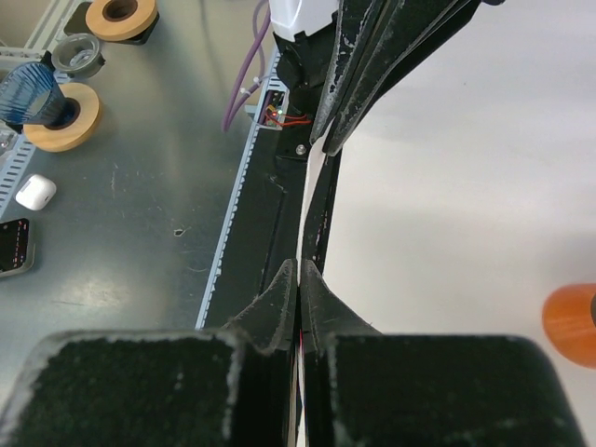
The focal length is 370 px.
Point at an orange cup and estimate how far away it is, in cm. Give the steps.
Position in the image: (570, 309)
Edge pixels: (568, 286), (568, 358)
Span in the image = 358 - 286 = 72 px
Real span: about 7.7 cm
Distance = focal length * real span / span in the image = 370 * 7.7 / 72 = 39.6 cm
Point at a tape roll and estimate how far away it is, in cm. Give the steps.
Position in the image: (115, 20)
Edge pixels: (86, 20), (153, 20)
Span in the image = 153 - 86 = 67 px
Real span: about 11.2 cm
Distance = focal length * real span / span in the image = 370 * 11.2 / 67 = 61.9 cm
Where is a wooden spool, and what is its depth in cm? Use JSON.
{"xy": [52, 140], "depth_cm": 53.0}
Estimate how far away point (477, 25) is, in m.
0.572
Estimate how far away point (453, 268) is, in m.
0.437
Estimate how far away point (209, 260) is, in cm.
46.7
